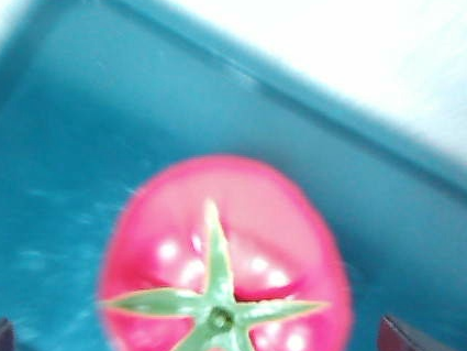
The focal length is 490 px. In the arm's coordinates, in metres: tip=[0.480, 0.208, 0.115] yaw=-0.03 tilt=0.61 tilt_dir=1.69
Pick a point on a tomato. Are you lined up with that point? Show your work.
Tomato: pixel (224, 293)
Spot straight below the gripper: (202, 333)
Error right in the image ≈ 0.007 m
Error up in the image ≈ 0.011 m
Image right, in the arm's axes = (cos(yaw), sin(yaw)) = (cos(-0.03), sin(-0.03)) = (1.000, -0.030)
Image up, in the arm's axes = (-sin(yaw), cos(yaw)) = (0.030, 1.000)
Move = error right * image right + error up * image up = 0.007 * (1.000, -0.030) + 0.011 * (0.030, 1.000) = (0.007, 0.011) m
Target = tip + move = (0.480, 0.208) + (0.007, 0.011) = (0.487, 0.219) m
Length of the move = sqrt(0.007^2 + 0.011^2) = 0.013 m
Lined up (within 0.02 m)? 0.013 < 0.02, so yes
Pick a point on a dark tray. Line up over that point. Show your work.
Dark tray: pixel (107, 88)
Spot straight below the gripper: (202, 333)
Error right in the image ≈ -0.043 m
Error up in the image ≈ 0.098 m
Image right, in the arm's axes = (cos(yaw), sin(yaw)) = (cos(-0.03), sin(-0.03)) = (1.000, -0.030)
Image up, in the arm's axes = (-sin(yaw), cos(yaw)) = (0.030, 1.000)
Move = error right * image right + error up * image up = -0.043 * (1.000, -0.030) + 0.098 * (0.030, 1.000) = (-0.040, 0.099) m
Target = tip + move = (0.480, 0.208) + (-0.040, 0.099) = (0.440, 0.307) m
Length of the move = sqrt((-0.040)^2 + 0.099^2) = 0.107 m
Lined up already (within 0.02 m)? 0.107 >= 0.02, so no
